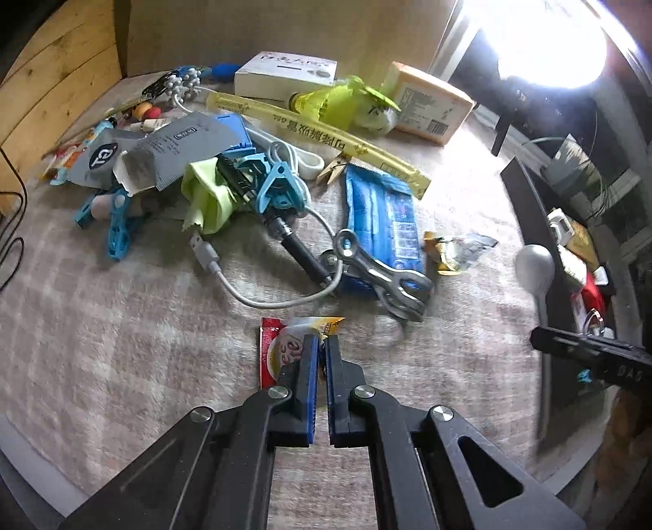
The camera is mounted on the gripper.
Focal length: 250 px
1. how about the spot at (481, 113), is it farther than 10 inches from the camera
yes
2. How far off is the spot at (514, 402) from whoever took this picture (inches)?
6.8 inches
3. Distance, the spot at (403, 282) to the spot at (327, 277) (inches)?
2.1 inches
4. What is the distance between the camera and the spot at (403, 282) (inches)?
6.7 inches
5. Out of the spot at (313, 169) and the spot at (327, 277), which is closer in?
the spot at (327, 277)
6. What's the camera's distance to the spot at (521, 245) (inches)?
10.1 inches
